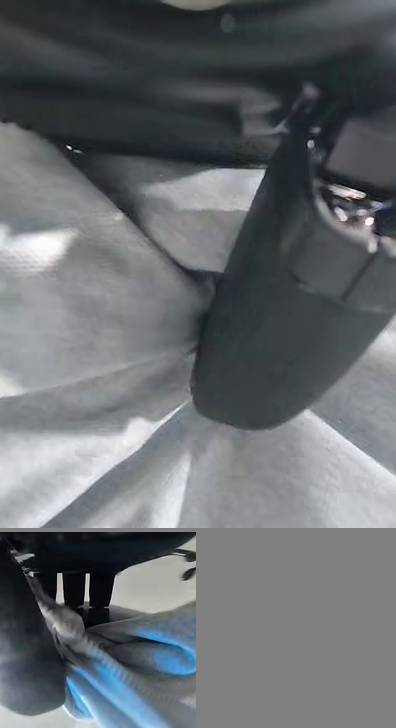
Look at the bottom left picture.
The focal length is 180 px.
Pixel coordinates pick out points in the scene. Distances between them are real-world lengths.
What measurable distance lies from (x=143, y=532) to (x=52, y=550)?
32 mm

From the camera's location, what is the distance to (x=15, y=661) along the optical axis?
0.205 ft

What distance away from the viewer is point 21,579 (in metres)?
0.055

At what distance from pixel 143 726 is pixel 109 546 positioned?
0.220 feet

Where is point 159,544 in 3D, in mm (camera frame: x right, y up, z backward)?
(22, 32, -73)

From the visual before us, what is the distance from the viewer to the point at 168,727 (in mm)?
68

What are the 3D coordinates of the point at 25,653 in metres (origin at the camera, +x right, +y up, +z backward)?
(-0.027, -0.009, -0.062)

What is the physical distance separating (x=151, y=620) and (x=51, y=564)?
0.160 ft

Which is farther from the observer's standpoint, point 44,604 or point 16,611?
point 44,604

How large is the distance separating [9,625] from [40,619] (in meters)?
0.011

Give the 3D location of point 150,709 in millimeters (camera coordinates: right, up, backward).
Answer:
(18, -28, -69)

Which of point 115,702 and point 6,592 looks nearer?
point 6,592

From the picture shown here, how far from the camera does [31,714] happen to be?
7.5 centimetres

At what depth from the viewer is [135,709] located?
0.070 metres

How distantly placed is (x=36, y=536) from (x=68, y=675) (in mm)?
55

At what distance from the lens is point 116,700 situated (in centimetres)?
7.2

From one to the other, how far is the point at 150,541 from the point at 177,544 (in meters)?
0.015

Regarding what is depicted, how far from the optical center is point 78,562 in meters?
0.074

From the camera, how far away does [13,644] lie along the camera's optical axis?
0.059 m

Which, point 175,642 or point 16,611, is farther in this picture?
point 175,642

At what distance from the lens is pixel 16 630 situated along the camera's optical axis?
0.057m
